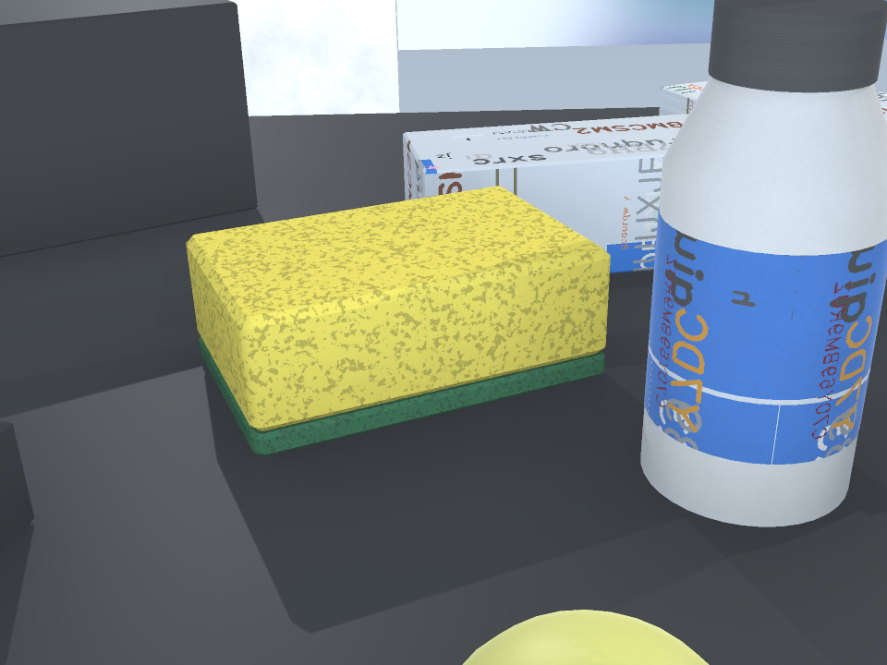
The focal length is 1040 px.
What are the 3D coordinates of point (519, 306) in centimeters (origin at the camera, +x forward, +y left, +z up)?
(25.0, -1.8, 0.6)

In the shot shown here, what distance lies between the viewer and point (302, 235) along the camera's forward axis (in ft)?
0.883

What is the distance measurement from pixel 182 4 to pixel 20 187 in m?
0.084

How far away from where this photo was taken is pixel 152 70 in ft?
1.172

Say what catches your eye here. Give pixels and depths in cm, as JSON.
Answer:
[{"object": "sponge", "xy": [394, 313], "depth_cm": 23.7}]

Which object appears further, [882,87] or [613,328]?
[882,87]

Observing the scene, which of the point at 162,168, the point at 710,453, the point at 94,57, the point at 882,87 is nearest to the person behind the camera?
the point at 710,453

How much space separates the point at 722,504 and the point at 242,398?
107mm

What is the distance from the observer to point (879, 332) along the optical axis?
290mm

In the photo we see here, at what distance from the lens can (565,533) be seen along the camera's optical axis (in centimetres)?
21.1

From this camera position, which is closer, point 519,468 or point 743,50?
point 743,50

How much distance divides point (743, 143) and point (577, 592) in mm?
87

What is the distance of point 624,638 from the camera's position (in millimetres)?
123

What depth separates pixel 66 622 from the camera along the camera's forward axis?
0.622 feet

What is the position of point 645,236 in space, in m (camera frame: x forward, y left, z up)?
(0.328, -0.063, 0.030)

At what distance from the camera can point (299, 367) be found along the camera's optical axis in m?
0.232

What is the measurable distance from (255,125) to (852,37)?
0.372 metres

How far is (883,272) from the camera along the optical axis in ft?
0.644
